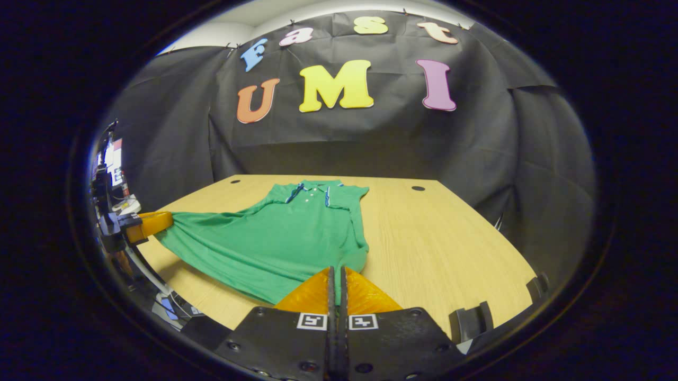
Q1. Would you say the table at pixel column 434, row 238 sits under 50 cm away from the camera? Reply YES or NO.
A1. YES

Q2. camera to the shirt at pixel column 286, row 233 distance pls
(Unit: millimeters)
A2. 347 mm

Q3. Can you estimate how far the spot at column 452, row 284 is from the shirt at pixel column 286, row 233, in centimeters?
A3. 34.5 cm

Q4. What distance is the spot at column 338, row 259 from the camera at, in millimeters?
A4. 271 mm

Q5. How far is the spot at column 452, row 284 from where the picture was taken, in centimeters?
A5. 19.6 cm

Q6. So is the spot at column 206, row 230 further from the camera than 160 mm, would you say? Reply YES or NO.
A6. YES

